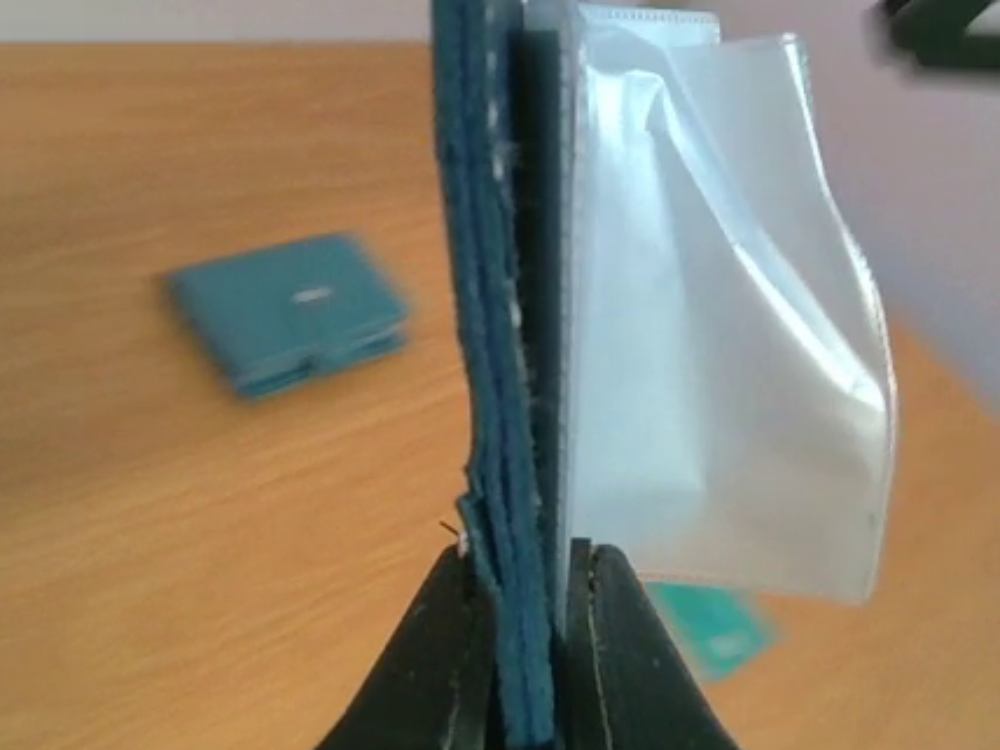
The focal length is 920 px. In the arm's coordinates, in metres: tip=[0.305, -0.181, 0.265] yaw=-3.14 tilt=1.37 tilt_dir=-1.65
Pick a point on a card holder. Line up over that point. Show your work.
Card holder: pixel (494, 258)
Where the gripper would land: below the image
Offset right in the image: about -0.019 m
Offset up in the image: about 0.000 m
Image right, in the arm's axes = (cos(yaw), sin(yaw)) = (cos(-3.14), sin(-3.14)) = (-1.000, -0.002)
Image up, in the arm's axes = (-sin(yaw), cos(yaw)) = (0.002, -1.000)
Move = offset right * image right + offset up * image up = -0.019 * (-1.000, -0.002) + 0.000 * (0.002, -1.000) = (0.019, 0.000) m
Target = tip + move = (0.305, -0.181) + (0.019, 0.000) = (0.324, -0.181) m
Distance to move = sqrt(0.019^2 + 0.000^2) = 0.019 m
Lined up to begin with (within 0.02 m)? 0.019 < 0.02, so yes
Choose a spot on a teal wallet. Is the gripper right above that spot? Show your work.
Teal wallet: pixel (288, 311)
Where the gripper would land: below the image
Offset right in the image: about -0.033 m
Offset up in the image: about 0.279 m
Image right, in the arm's axes = (cos(yaw), sin(yaw)) = (cos(-3.14), sin(-3.14)) = (-1.000, -0.002)
Image up, in the arm's axes = (-sin(yaw), cos(yaw)) = (0.002, -1.000)
Move = offset right * image right + offset up * image up = -0.033 * (-1.000, -0.002) + 0.279 * (0.002, -1.000) = (0.034, -0.279) m
Target = tip + move = (0.305, -0.181) + (0.034, -0.279) = (0.339, -0.460) m
Distance to move = sqrt(0.034^2 + (-0.279)^2) = 0.281 m
Lined up (within 0.02 m)? 0.281 >= 0.02, so no
